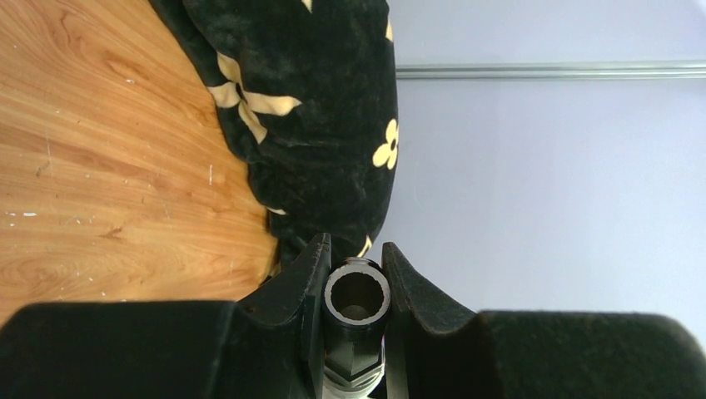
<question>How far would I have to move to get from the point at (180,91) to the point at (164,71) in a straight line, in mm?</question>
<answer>approx 29 mm</answer>
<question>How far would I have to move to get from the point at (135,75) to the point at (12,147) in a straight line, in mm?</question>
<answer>approx 133 mm</answer>
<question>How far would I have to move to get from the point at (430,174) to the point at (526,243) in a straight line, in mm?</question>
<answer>approx 267 mm</answer>
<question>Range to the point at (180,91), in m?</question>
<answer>Estimated at 0.412 m.</answer>
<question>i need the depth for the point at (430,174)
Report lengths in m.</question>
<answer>0.875 m, roughly.</answer>
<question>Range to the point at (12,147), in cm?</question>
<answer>That's 25.6 cm.</answer>
